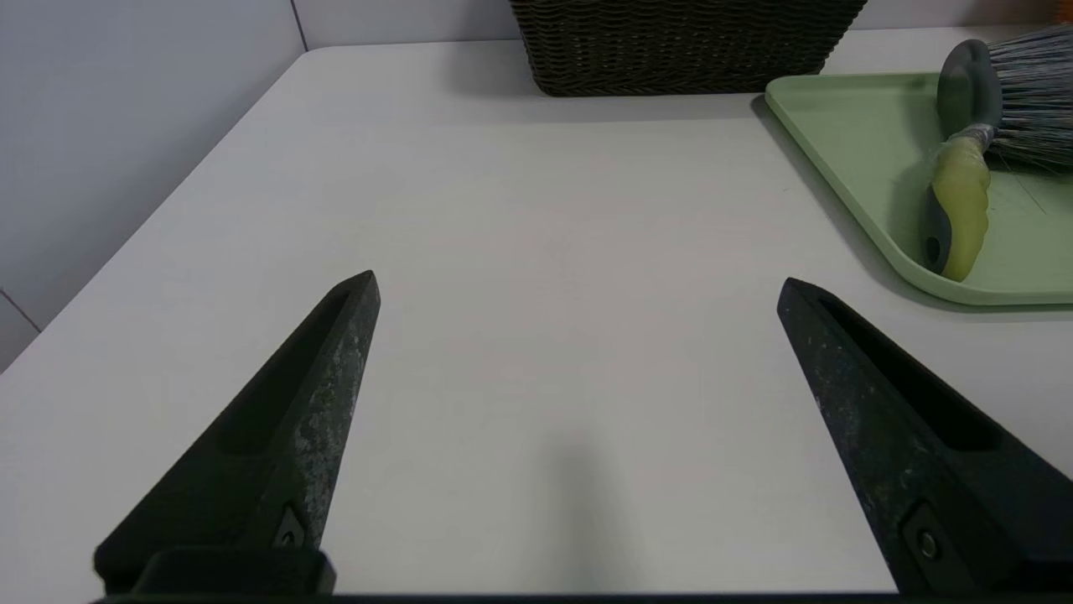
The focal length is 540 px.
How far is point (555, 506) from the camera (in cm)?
19.2
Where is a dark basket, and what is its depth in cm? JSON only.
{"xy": [609, 47], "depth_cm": 41.3}
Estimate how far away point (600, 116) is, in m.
0.42
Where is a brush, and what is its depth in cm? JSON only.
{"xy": [1003, 95], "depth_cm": 33.3}
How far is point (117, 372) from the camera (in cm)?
24.7
